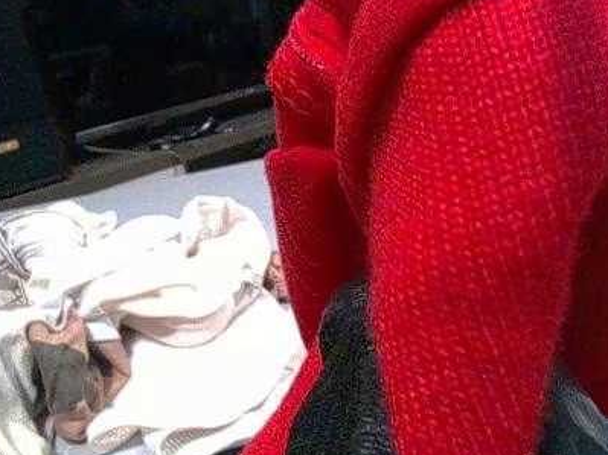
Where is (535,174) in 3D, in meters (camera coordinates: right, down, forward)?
(0.020, -0.005, 0.052)

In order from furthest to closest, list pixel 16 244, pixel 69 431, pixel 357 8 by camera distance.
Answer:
pixel 16 244 > pixel 69 431 > pixel 357 8

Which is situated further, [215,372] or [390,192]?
[215,372]

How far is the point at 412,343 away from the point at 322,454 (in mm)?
17

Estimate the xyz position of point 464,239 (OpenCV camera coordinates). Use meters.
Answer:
(0.014, 0.001, 0.053)

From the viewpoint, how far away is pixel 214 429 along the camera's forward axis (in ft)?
1.286

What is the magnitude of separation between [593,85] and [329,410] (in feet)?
0.135

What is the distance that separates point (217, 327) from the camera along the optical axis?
47.6 centimetres

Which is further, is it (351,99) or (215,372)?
(215,372)

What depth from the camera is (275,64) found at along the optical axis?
0.304ft

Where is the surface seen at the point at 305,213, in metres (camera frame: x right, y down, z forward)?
(0.000, -0.002, 0.098)

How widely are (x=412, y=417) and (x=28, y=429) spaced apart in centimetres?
39.4

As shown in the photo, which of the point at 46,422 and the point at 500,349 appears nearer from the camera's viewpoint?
the point at 500,349

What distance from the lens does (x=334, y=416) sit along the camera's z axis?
2.51 inches

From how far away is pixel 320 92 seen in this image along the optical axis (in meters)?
0.085

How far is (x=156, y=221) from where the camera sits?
559 millimetres

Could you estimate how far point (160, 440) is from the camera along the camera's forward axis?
38.5 centimetres

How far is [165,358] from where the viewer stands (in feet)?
1.548

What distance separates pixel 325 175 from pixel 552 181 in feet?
0.147

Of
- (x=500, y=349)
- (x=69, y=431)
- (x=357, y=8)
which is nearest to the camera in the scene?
(x=500, y=349)

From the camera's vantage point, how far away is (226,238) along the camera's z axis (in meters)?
0.629
